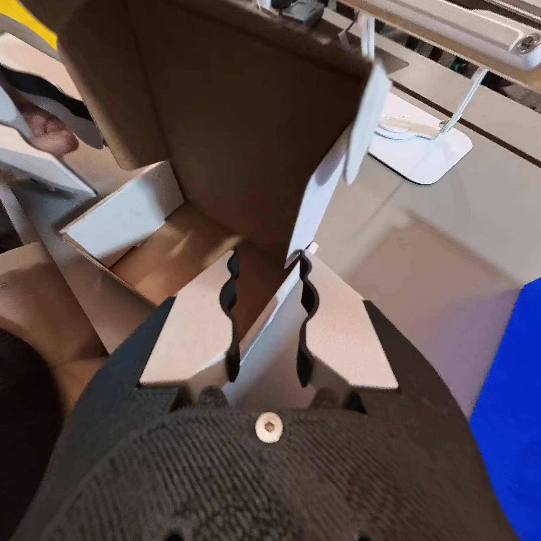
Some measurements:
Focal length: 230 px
How much farther from the viewer is point [450, 107] than point [177, 206]?

~168 millimetres

Is it more than 100 millimetres from the camera to point [442, 420]? Answer yes or no.

no

For the log: distance between point [523, 379] and point [443, 226]?

~172 millimetres

Pick the farther one: point [443, 226] or point [446, 176].

point [446, 176]

Now determine: point [523, 379] or point [215, 66], which is farther from the camera?

point [523, 379]

how far between point [446, 176] and point [177, 206]

~353 millimetres

